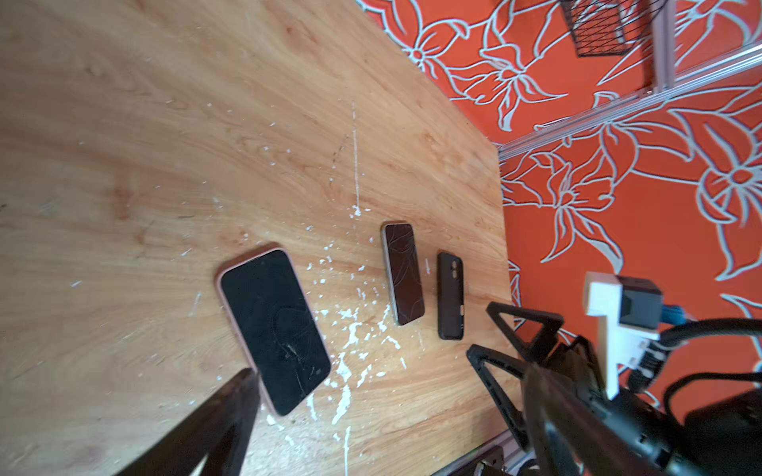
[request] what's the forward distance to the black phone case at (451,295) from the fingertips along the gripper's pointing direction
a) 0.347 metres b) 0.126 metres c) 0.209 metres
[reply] a
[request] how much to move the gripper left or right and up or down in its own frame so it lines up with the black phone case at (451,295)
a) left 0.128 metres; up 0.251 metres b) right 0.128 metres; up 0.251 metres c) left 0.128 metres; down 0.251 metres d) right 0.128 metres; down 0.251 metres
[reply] d
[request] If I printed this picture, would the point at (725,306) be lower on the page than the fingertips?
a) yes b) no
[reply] b
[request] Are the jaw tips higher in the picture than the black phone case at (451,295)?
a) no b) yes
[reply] a
